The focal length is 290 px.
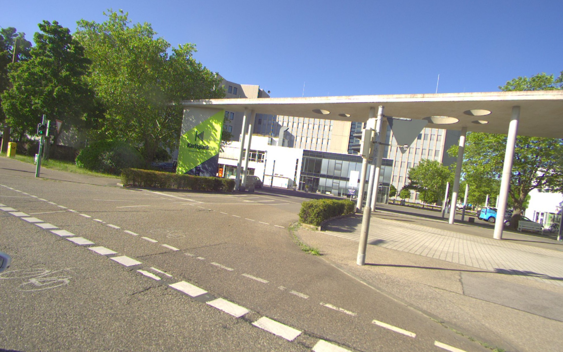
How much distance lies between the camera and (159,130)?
3530 cm

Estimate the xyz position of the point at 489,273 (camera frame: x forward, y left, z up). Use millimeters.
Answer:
(6985, -4985, -2090)

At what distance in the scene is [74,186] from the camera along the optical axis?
567 inches

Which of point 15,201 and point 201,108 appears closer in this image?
point 15,201

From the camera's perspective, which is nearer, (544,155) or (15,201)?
(15,201)

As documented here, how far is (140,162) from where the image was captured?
24364mm

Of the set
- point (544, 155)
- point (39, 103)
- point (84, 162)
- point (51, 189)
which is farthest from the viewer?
point (544, 155)

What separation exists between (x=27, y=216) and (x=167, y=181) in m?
13.3

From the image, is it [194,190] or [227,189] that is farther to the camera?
[227,189]

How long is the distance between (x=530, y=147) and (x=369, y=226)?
32620 millimetres

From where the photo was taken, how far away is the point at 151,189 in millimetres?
18660

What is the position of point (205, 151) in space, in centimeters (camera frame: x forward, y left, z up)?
(3068, 817, 332)

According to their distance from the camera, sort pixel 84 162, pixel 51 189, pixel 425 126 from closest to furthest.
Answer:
pixel 425 126 → pixel 51 189 → pixel 84 162

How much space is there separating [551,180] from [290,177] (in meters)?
39.2

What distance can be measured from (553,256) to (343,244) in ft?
40.6

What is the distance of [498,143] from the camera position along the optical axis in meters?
26.7

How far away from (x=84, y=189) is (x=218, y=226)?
892cm

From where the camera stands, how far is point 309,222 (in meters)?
11.0

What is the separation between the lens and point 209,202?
1600 centimetres

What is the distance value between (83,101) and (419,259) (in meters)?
26.2

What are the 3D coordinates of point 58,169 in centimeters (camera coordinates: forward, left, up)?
(2035, 1578, 98)

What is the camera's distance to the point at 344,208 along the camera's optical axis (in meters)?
17.0

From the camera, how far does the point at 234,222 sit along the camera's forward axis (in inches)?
398
